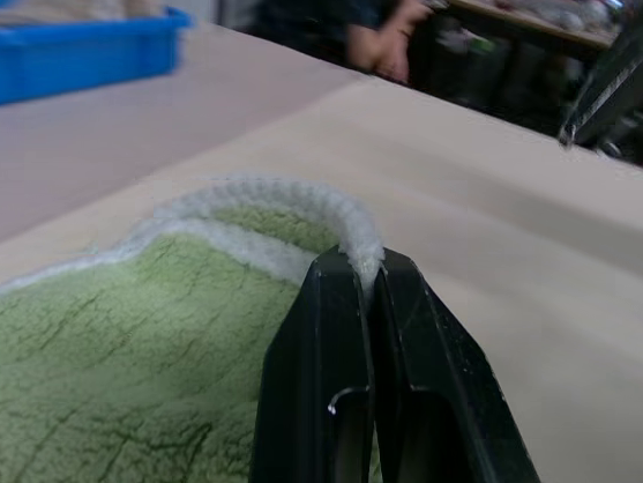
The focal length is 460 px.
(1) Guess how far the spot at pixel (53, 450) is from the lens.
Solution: 3 in
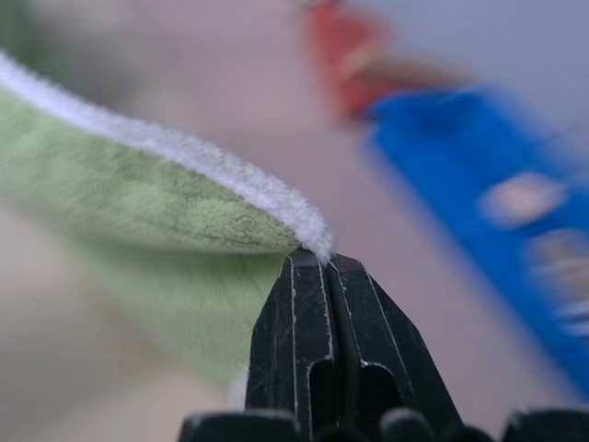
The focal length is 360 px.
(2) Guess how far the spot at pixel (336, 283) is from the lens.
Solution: 3 in
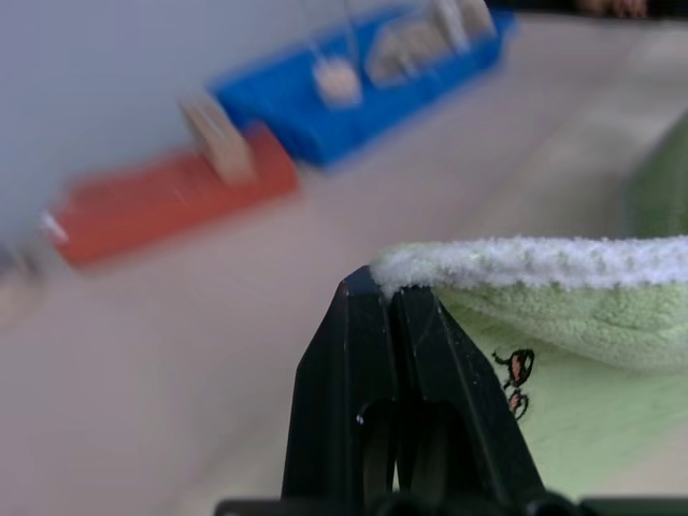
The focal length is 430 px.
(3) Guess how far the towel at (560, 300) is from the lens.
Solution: 3 in
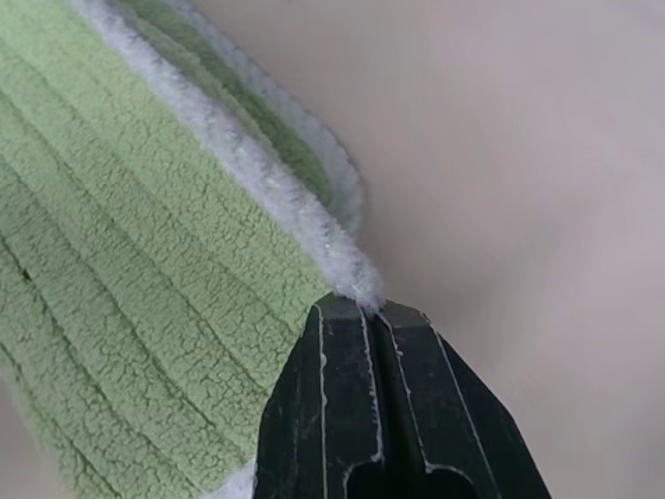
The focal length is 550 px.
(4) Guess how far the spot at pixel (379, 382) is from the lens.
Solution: 3 in
